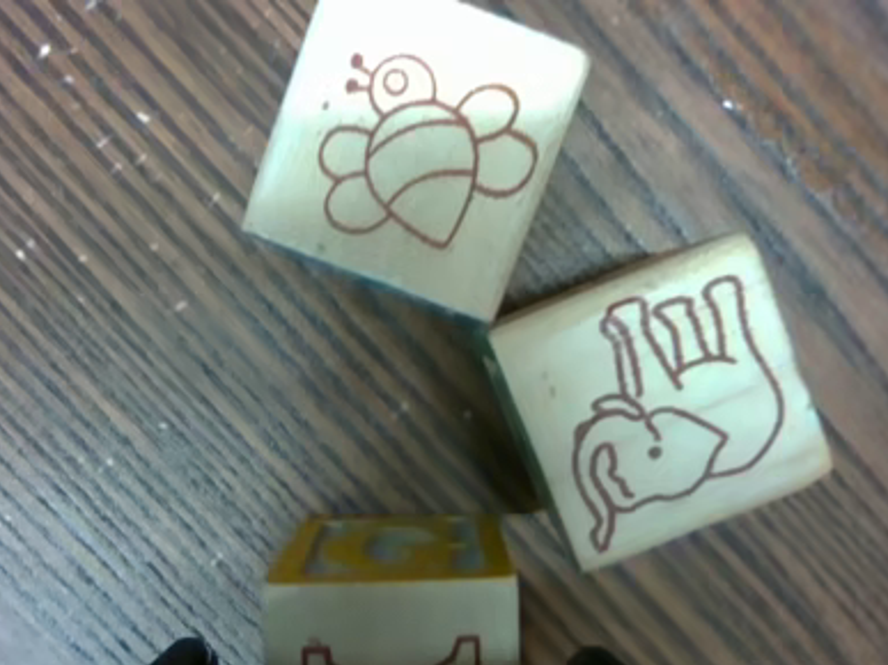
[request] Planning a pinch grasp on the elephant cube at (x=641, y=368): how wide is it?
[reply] Approximately 30 mm.
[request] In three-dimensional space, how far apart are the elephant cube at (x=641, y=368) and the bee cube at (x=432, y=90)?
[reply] Approximately 37 mm.
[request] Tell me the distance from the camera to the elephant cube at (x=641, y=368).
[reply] Approximately 81 mm.
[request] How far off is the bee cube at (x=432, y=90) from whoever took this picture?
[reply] Approximately 78 mm.
